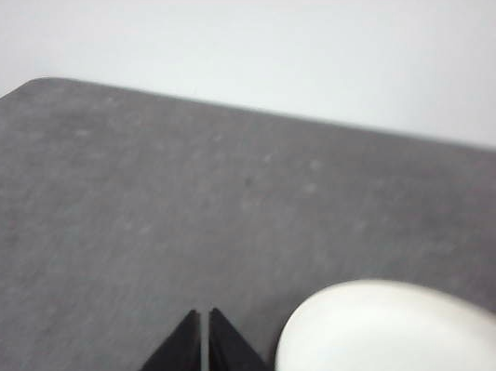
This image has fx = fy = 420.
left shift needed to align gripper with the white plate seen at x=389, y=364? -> No.
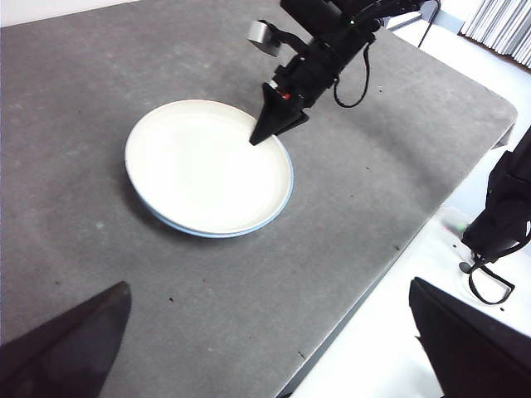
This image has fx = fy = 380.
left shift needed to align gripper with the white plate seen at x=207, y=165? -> Yes.
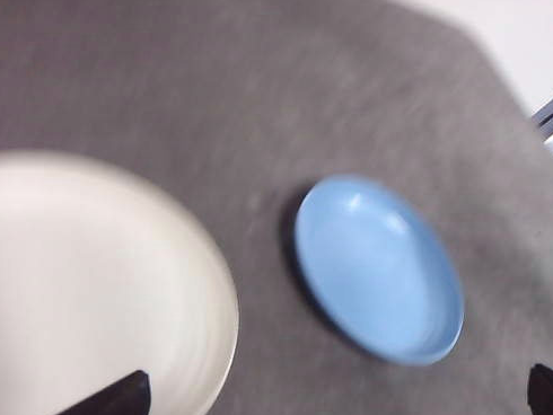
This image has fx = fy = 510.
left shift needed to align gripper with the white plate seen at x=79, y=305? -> Yes.
